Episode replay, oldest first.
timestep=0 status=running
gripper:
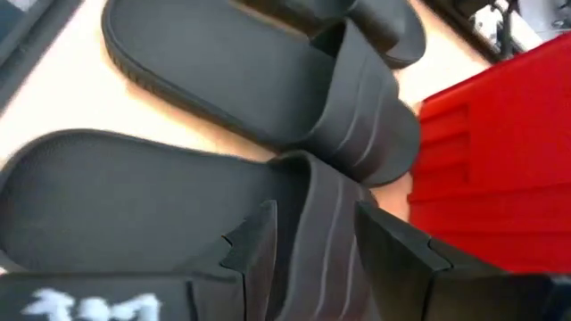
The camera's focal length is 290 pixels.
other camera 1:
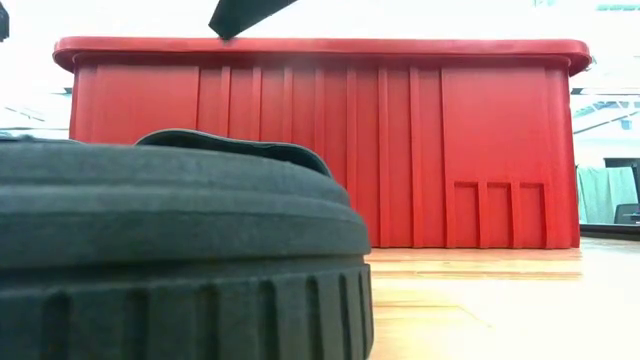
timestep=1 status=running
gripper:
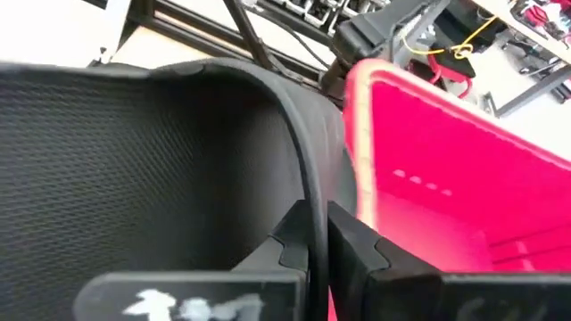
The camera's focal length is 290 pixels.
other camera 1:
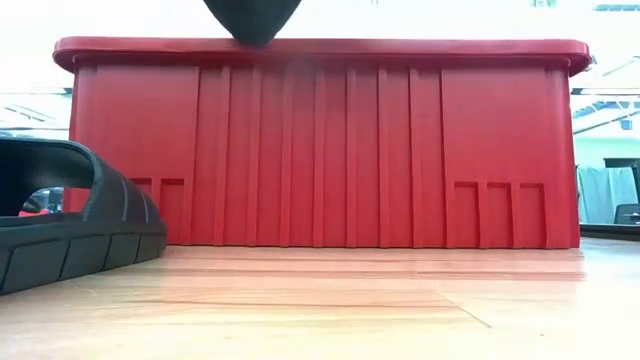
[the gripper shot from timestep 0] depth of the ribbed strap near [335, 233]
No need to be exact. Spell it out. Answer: seventeen centimetres
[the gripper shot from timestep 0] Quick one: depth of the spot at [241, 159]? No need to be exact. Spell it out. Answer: nineteen centimetres
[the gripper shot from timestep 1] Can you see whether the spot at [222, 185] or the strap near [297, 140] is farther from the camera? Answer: the spot at [222, 185]
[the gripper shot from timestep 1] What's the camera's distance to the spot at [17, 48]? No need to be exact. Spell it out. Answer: thirty-seven centimetres
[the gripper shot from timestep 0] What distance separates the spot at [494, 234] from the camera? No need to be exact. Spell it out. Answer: twenty-one centimetres
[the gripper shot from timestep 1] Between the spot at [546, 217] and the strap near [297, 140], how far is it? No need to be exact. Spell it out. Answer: fifty-two centimetres
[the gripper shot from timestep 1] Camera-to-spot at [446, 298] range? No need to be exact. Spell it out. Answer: four centimetres
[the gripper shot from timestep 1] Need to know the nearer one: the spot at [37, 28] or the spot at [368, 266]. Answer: the spot at [368, 266]
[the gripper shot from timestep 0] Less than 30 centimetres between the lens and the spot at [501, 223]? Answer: yes
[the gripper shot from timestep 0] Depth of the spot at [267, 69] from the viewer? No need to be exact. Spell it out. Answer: twenty-two centimetres
